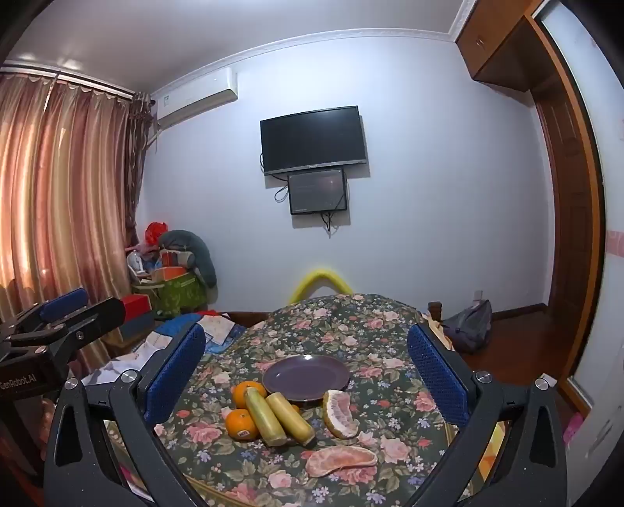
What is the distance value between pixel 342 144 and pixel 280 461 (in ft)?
5.491

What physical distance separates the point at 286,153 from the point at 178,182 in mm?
1047

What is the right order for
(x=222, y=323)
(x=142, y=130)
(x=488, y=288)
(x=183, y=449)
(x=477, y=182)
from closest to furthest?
1. (x=183, y=449)
2. (x=222, y=323)
3. (x=477, y=182)
4. (x=488, y=288)
5. (x=142, y=130)

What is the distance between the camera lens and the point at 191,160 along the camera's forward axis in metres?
1.825

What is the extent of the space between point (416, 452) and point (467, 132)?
197.7 cm

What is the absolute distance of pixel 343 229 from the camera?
5.489 feet

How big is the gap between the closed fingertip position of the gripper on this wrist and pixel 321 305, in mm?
789

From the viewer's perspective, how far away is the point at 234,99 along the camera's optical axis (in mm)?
1651

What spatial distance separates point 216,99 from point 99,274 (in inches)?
67.51

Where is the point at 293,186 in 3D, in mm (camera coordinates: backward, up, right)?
(-1616, 496, -82)

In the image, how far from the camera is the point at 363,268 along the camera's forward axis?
169.2 cm

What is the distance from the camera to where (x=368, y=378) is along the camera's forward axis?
1.548ft

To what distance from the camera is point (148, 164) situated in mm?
1929

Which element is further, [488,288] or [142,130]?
[142,130]

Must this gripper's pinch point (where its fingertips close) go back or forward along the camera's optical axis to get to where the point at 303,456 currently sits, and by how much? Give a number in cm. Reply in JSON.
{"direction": "forward", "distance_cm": 14.8}

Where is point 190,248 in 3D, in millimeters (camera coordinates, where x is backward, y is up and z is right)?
(-1769, 82, -905)

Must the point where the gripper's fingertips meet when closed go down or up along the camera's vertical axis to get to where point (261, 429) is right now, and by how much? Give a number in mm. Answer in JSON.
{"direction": "down", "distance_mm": 228}

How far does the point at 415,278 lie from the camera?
163.0 centimetres

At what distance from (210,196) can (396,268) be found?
5.094 ft

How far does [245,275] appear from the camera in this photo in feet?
6.158

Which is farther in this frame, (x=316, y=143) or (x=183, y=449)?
(x=316, y=143)

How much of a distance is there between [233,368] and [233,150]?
5.566 ft

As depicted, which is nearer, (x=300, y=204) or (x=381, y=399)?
(x=381, y=399)

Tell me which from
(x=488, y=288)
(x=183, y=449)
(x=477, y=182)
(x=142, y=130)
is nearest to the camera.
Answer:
(x=183, y=449)

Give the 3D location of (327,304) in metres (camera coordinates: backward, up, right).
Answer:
(-0.896, -0.171, 0.084)

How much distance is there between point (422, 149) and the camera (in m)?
1.456

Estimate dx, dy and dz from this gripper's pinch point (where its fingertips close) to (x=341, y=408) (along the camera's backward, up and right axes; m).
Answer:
(-0.240, -0.232, 0.065)
